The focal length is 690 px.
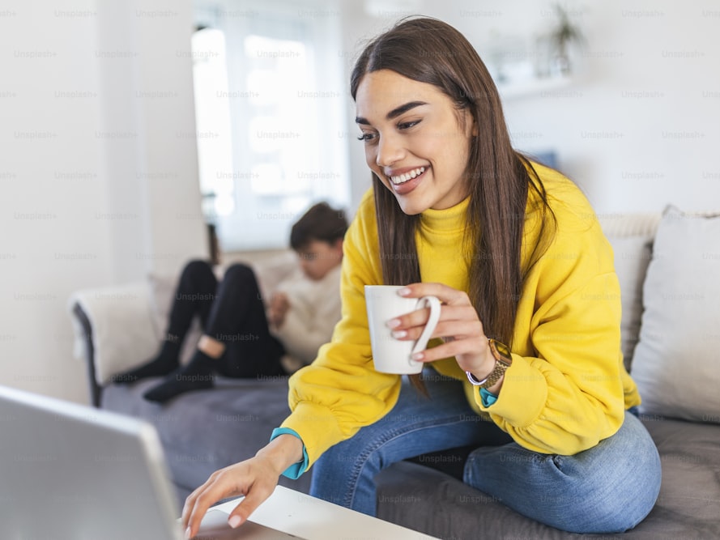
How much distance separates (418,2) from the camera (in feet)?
14.3

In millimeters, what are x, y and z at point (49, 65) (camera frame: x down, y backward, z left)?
(-778, -2634, 1183)

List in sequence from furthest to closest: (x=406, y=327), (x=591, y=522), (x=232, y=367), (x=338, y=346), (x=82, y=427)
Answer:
(x=232, y=367)
(x=338, y=346)
(x=591, y=522)
(x=406, y=327)
(x=82, y=427)

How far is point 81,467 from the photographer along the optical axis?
0.53 metres

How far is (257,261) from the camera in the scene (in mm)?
3970

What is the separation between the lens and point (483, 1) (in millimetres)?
4055

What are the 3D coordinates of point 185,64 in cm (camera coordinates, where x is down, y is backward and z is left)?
(-86, -290, 73)

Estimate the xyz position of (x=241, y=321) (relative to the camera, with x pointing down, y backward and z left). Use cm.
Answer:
(17, -228, 39)

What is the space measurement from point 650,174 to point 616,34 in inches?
28.8

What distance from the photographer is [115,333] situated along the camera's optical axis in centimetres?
232

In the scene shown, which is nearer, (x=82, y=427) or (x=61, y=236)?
(x=82, y=427)

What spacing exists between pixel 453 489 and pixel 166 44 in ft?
7.54

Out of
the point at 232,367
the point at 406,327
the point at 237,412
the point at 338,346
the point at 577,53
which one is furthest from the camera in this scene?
the point at 577,53

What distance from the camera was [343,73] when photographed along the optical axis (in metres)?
4.41

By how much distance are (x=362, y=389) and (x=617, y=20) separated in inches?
119

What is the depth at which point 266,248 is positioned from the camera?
4.07m

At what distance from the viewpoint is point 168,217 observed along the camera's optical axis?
2.87 meters

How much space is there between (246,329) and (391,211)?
120cm

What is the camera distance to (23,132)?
256 centimetres

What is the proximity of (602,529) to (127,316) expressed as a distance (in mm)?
1800

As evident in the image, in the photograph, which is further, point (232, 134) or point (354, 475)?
point (232, 134)

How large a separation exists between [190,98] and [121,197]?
0.51 m
